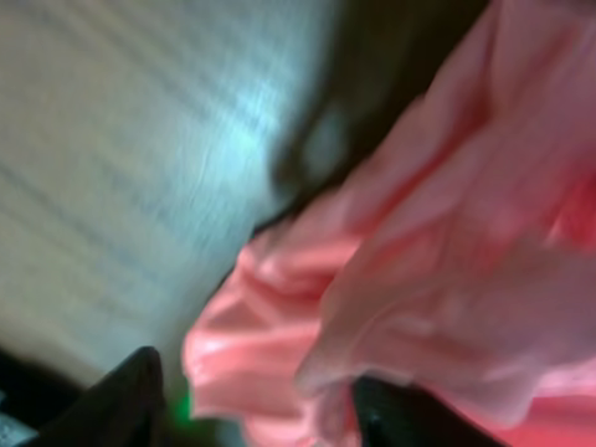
The horizontal and vertical correction to target the pink cloth at <512, 159> is 5.6 cm to the right and 4.7 cm up.
The camera's distance to the pink cloth at <512, 159> comes out to 8.7 cm.
